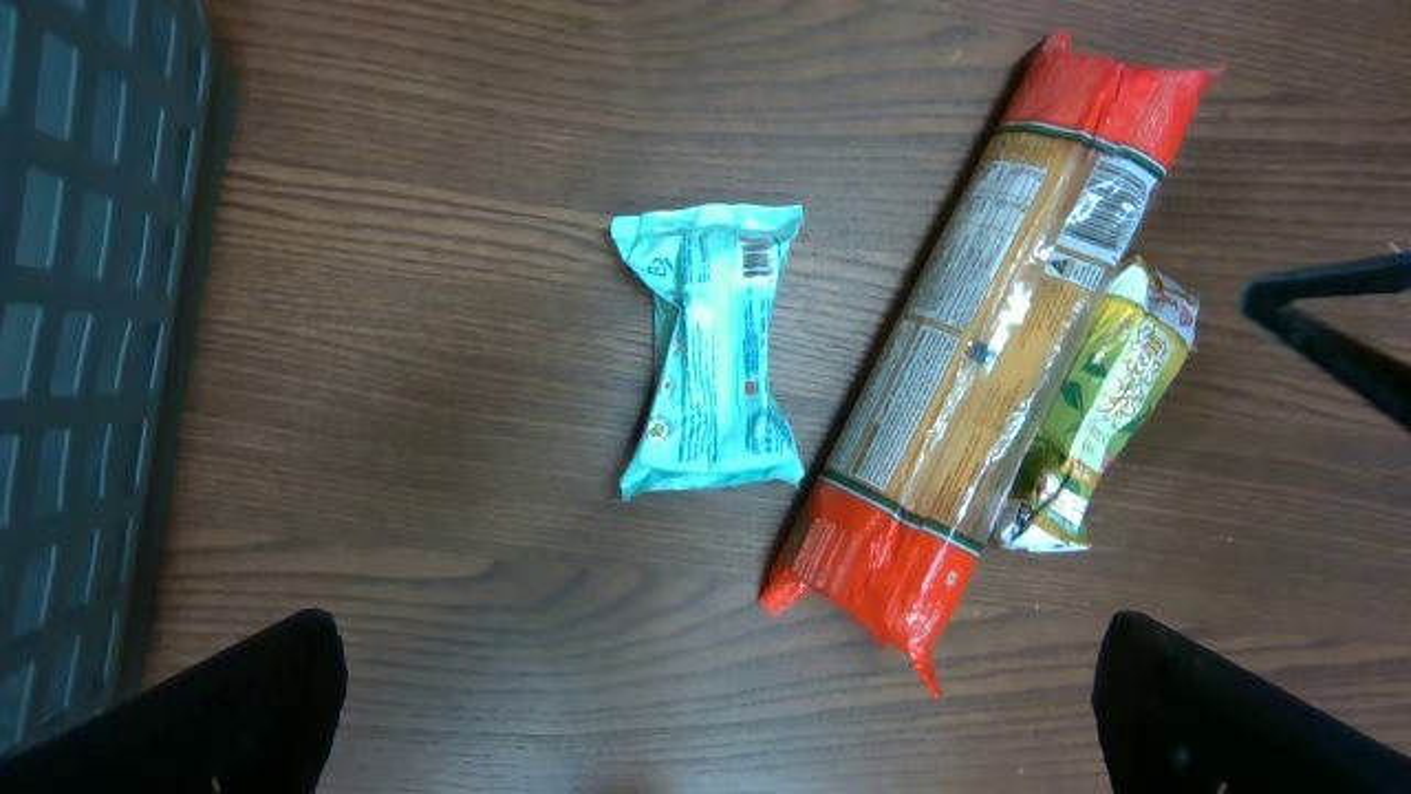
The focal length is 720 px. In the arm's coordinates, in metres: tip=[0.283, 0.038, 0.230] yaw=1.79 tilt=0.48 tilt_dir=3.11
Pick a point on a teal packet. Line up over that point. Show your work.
Teal packet: at (702, 252)
Where the gripper would land: (641, 480)
Offset right in the image ≈ 0.024 m
Offset up in the image ≈ 0.097 m
Image right, in the arm's axes = (cos(yaw), sin(yaw)) = (cos(1.79), sin(1.79)) = (-0.217, 0.976)
Image up, in the arm's axes = (-sin(yaw), cos(yaw)) = (-0.976, -0.217)
Move = offset right · image right + offset up · image up = 0.024 · (-0.217, 0.976) + 0.097 · (-0.976, -0.217) = (-0.100, 0.002) m
Goal = tip + move = (0.283, 0.038) + (-0.100, 0.002) = (0.183, 0.040) m
Distance to move = √((-0.100)² + 0.002²) = 0.100 m
Lined up before moving (within 0.02 m)? 0.100 ≥ 0.02, so no
